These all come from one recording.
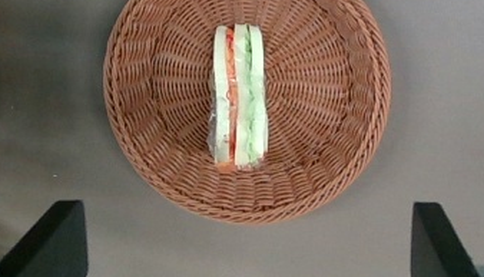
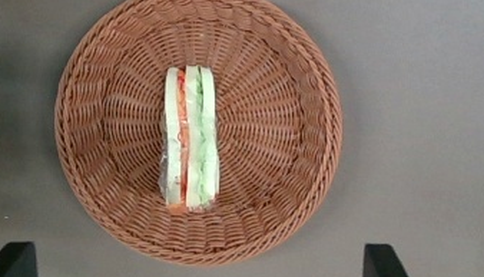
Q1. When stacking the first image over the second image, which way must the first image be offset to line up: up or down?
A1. down

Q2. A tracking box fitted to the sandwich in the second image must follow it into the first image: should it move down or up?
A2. up

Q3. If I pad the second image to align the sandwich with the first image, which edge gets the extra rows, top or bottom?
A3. bottom

